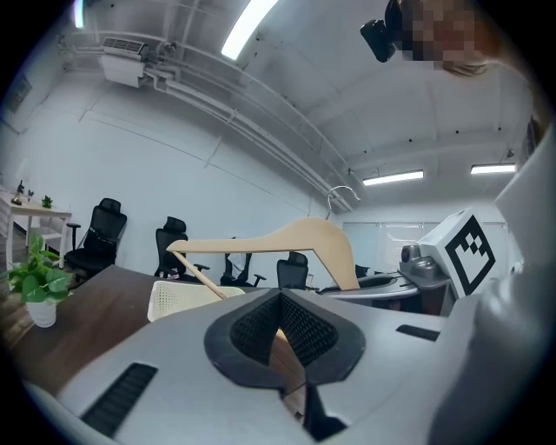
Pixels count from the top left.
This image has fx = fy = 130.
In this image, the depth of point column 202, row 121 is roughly 6 ft.
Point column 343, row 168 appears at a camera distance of 11 ft.
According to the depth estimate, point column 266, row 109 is 6 ft from the camera.
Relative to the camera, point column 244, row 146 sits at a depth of 7 ft.
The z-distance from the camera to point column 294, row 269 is 5 ft.
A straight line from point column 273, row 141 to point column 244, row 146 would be 2 ft long.
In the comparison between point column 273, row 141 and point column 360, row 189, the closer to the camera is point column 273, row 141.
